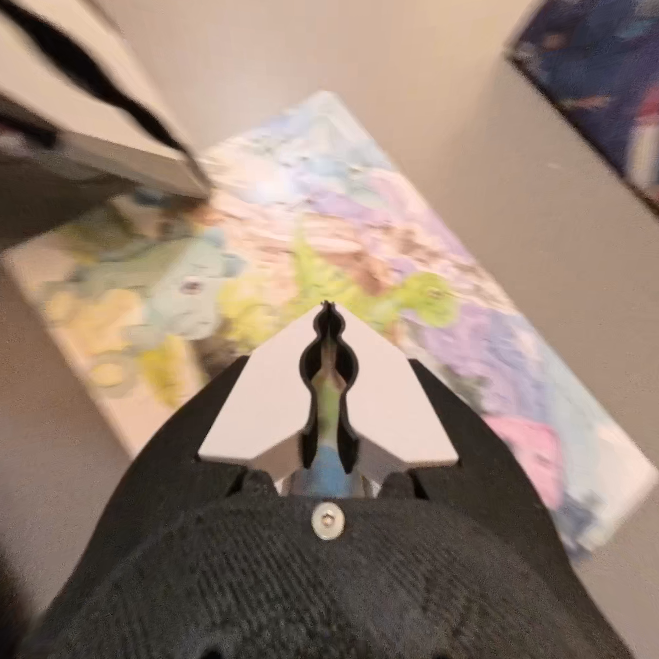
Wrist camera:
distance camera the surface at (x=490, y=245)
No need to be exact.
18 cm
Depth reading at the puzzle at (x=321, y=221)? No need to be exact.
17 cm
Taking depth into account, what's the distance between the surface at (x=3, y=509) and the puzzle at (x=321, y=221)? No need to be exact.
21 cm
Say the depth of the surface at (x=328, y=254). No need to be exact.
16 cm
